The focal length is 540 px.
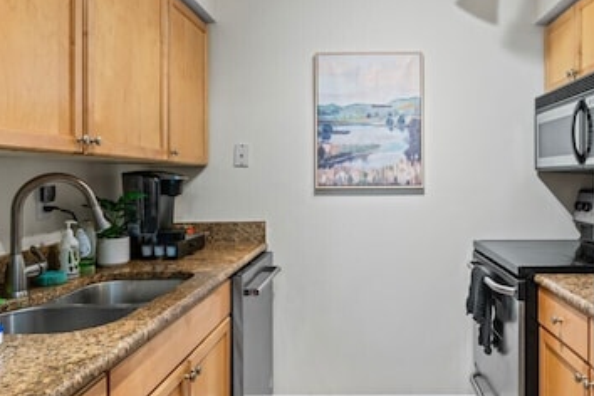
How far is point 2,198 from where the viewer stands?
1960 millimetres

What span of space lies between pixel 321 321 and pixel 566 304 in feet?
5.02

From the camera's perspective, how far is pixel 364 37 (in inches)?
114

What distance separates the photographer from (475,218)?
9.30ft

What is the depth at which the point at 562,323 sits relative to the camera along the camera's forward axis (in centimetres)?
169

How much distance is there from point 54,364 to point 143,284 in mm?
1051

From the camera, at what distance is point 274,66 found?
2.96 metres

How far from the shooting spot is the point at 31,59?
57.8 inches

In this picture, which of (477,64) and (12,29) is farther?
(477,64)

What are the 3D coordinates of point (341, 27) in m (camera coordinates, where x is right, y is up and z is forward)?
(0.25, 0.92, 2.90)

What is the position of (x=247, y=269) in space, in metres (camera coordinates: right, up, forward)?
(-0.21, -0.32, 2.48)

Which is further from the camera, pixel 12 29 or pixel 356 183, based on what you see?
pixel 356 183

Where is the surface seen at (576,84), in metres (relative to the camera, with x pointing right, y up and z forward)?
(1.19, 0.48, 2.15)

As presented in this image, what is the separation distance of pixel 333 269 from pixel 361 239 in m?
0.23

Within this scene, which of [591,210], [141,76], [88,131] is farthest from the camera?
[591,210]

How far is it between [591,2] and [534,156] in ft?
2.82

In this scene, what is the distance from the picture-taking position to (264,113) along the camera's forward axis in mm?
2979

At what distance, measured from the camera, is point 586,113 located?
2.04 metres

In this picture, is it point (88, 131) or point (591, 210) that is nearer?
point (88, 131)

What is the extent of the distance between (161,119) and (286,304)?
1.22 m

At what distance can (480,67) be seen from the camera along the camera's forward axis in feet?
9.22

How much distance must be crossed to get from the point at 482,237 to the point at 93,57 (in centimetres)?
206

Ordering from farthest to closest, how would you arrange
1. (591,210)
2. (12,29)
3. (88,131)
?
(591,210), (88,131), (12,29)
